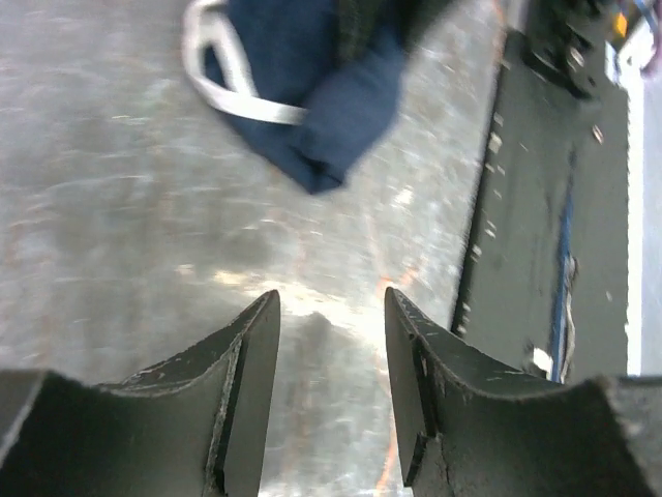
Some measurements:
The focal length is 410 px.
(1) left/right distance from the fingertips to the underwear at column 310, row 93
Solution: It comes to 0.010m to the left.
(2) 0.04m forward along the gripper axis — would that still leave it short of the underwear at column 310, row 93?
Solution: Yes.
